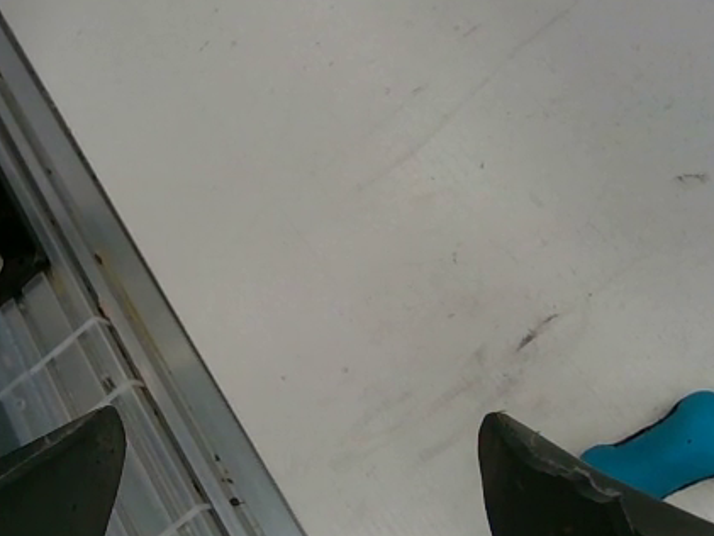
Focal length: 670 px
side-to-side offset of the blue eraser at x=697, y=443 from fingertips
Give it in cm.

right by 17.0

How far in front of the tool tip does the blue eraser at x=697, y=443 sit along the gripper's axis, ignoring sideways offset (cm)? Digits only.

7.2

